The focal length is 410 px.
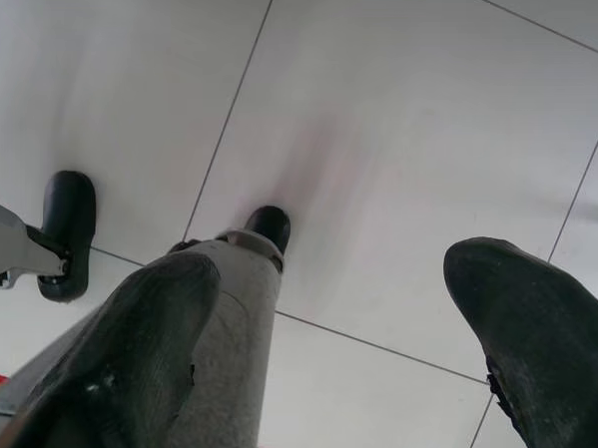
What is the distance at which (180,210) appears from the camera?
24.11 inches

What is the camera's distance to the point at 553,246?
660 mm

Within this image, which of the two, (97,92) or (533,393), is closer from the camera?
(533,393)

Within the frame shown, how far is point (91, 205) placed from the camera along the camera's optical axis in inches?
23.80

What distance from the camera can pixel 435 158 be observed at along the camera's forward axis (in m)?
0.632

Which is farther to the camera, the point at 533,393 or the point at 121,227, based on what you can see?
the point at 121,227

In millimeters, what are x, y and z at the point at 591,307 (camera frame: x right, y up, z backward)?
(47, -13, -65)

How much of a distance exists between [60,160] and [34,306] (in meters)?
0.234

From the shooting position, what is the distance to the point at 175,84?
1.969 feet

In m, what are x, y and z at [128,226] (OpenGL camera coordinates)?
(-0.260, -0.004, -0.613)

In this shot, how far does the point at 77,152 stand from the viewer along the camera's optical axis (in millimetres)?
601

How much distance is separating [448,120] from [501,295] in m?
0.614

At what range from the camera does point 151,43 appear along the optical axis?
23.47 inches

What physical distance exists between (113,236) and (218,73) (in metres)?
0.295

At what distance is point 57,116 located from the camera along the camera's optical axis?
0.595 metres

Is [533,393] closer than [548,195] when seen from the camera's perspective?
Yes

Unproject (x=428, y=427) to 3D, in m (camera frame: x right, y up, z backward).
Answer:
(0.218, -0.342, -0.675)

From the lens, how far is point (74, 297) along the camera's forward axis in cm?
61.4

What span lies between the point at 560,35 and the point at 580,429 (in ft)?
2.494

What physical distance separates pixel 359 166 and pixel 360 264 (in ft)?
0.510

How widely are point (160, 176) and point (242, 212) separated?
0.134 m
